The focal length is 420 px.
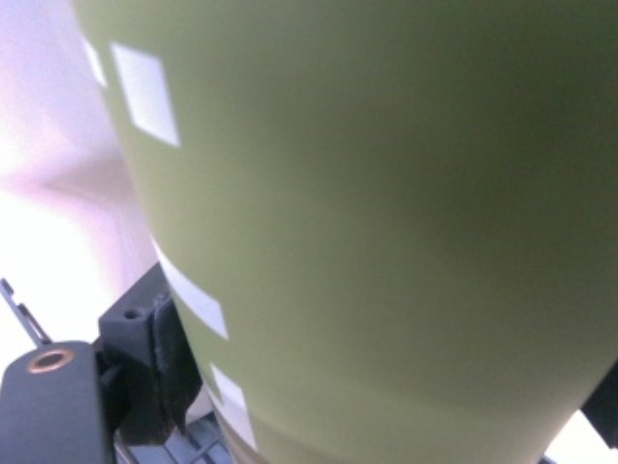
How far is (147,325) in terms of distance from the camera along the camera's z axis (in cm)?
6.9

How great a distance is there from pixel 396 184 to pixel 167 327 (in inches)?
2.11

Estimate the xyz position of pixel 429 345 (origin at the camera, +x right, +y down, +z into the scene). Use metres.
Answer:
(0.013, 0.012, 0.045)

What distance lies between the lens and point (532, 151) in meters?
0.03

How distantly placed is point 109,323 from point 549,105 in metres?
0.07

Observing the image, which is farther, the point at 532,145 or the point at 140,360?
the point at 140,360

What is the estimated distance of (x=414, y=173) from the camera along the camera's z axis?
0.03 meters

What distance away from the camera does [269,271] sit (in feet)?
0.15

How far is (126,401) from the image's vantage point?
0.235 ft

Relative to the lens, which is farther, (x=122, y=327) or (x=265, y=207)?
(x=122, y=327)

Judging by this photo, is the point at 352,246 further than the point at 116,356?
No

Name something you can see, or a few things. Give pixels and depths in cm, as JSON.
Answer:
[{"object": "bottle", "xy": [427, 221], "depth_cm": 3.6}]

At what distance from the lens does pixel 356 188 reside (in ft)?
0.12

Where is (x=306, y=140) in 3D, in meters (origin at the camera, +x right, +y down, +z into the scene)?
(0.000, -0.008, 0.035)

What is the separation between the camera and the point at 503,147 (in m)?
0.03

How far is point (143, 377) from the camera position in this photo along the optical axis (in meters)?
0.07
